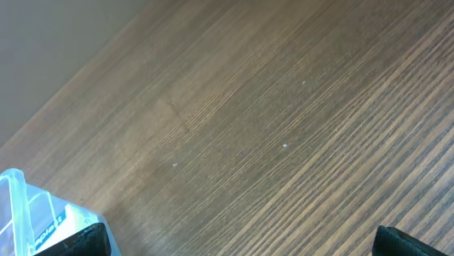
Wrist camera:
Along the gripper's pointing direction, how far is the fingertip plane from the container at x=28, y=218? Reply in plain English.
The axial distance from the jaws to the container at x=28, y=218 is 0.080 m.
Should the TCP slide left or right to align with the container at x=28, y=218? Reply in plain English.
With respect to the fingers, the container at x=28, y=218 is located on the left.
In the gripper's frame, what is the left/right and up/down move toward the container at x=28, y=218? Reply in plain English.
Aligning the claw with the container at x=28, y=218 in gripper coordinates takes 0.157 m left and 0.063 m down.
